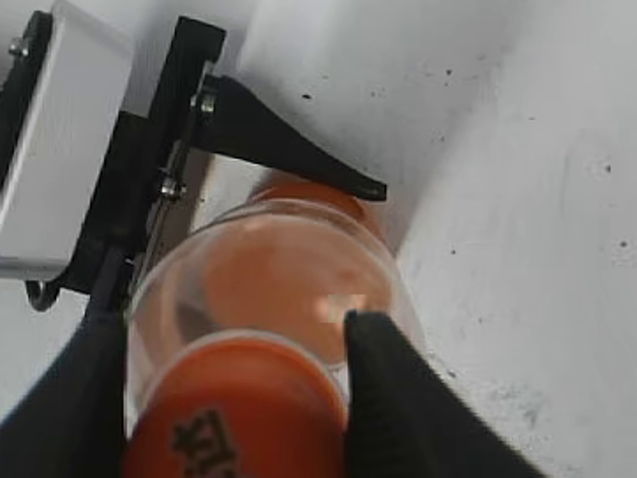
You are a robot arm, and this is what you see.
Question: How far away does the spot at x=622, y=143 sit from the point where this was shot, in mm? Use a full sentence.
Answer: Relative to the camera, the spot at x=622, y=143 sits at a depth of 333 millimetres.

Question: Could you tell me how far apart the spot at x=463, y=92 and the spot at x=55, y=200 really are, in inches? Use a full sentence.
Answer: The segment joining the spot at x=463, y=92 and the spot at x=55, y=200 has a length of 6.9 inches.

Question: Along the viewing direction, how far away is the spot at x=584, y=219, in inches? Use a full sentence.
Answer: The spot at x=584, y=219 lies at roughly 13.3 inches from the camera.

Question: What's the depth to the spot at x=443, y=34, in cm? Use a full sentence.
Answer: In this image, the depth of the spot at x=443, y=34 is roughly 33.2 centimetres.

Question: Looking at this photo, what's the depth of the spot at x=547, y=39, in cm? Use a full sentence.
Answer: From where the picture was taken, the spot at x=547, y=39 is about 33.0 centimetres away.

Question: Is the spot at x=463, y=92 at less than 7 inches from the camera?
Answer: Nope

